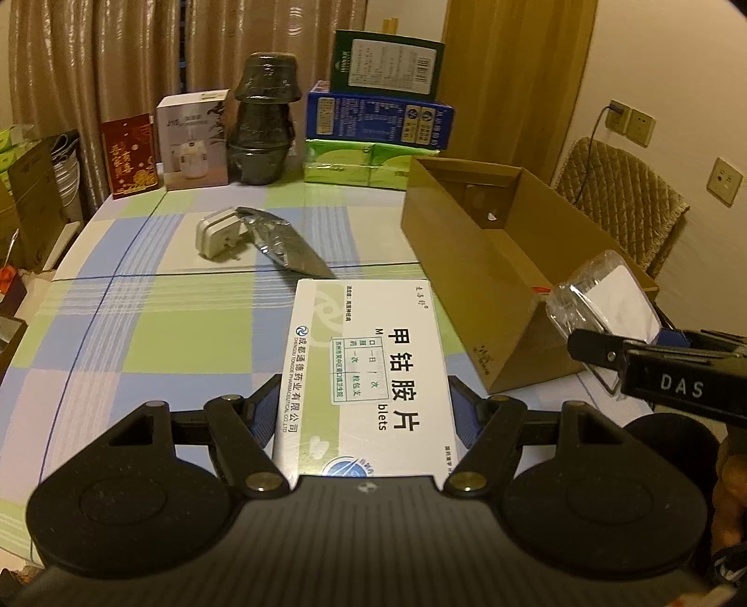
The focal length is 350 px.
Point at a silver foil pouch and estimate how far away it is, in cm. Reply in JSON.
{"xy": [285, 243], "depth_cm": 39.4}
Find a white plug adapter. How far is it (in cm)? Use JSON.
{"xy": [218, 232], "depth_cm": 41.8}
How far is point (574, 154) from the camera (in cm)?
81.5
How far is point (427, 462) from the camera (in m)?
0.113
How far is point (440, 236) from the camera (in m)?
0.410
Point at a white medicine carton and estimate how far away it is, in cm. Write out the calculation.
Position in the image: (369, 374)
Edges: (282, 382), (448, 384)
Apparent size = sqrt((448 - 282)^2 + (384 - 382)^2) = 166 px
Physical size: about 6.6 cm
Distance = focal length * physical size / apparent size = 350 * 6.6 / 166 = 13.9 cm
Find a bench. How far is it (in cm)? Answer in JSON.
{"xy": [140, 327], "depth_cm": 33.8}
